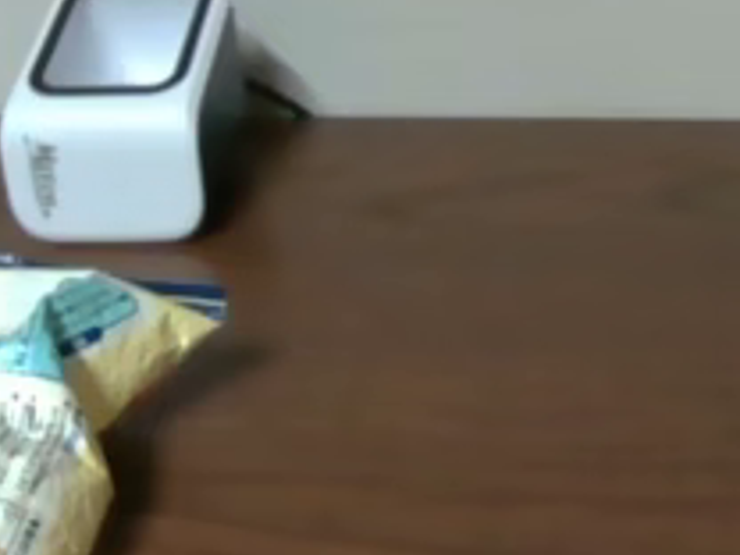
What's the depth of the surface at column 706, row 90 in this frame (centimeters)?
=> 58.0 cm
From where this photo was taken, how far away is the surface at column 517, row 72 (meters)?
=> 0.597 m
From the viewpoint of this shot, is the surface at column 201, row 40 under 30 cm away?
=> nope
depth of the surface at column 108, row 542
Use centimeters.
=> 35.9 cm
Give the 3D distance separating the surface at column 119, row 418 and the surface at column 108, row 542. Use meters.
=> 0.062 m
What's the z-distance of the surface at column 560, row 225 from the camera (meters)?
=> 0.505 m
